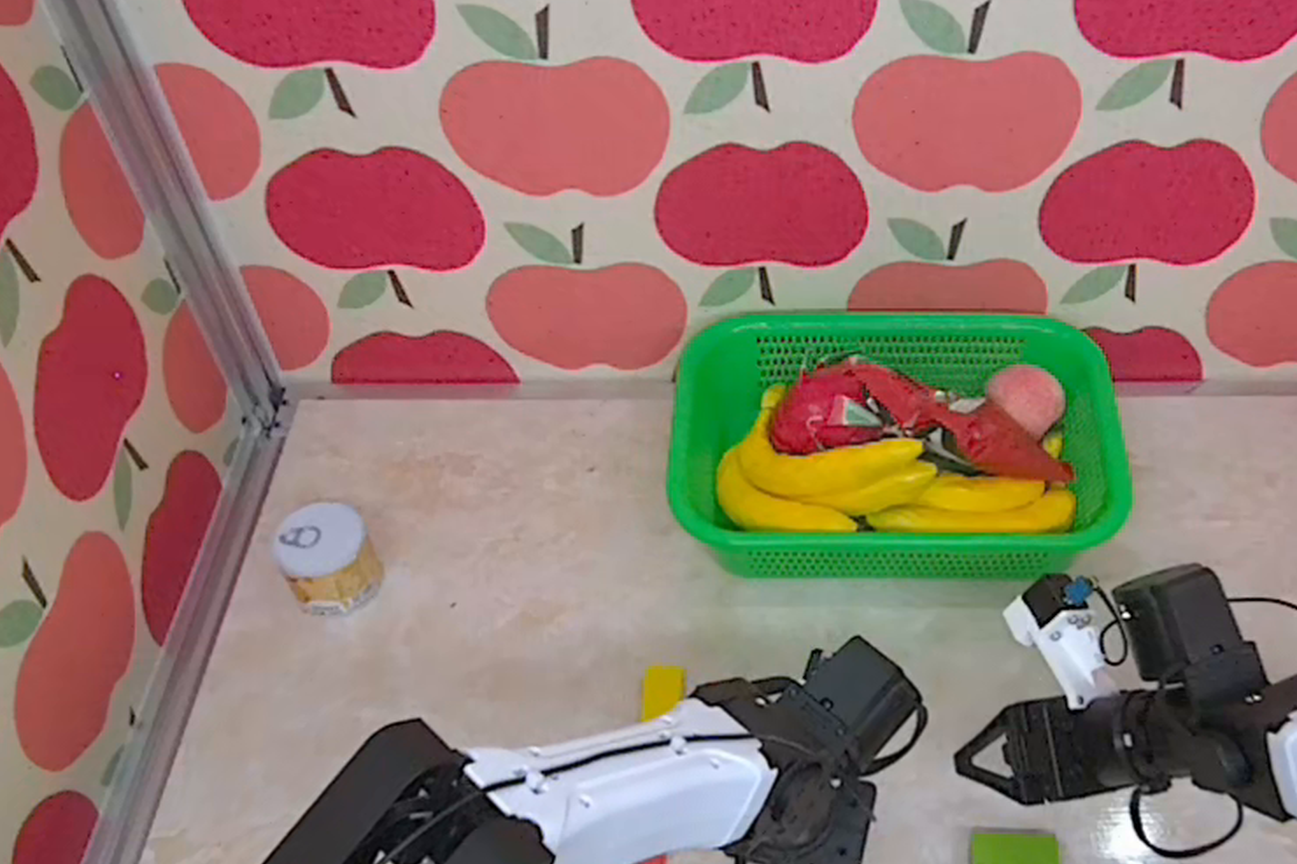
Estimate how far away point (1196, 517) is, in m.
1.139
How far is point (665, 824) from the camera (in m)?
0.596
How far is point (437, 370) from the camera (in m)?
1.260
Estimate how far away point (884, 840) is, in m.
0.947
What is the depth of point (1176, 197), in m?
1.118
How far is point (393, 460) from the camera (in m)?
1.189
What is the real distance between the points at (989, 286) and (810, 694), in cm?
56.3
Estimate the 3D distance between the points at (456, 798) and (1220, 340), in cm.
94.2
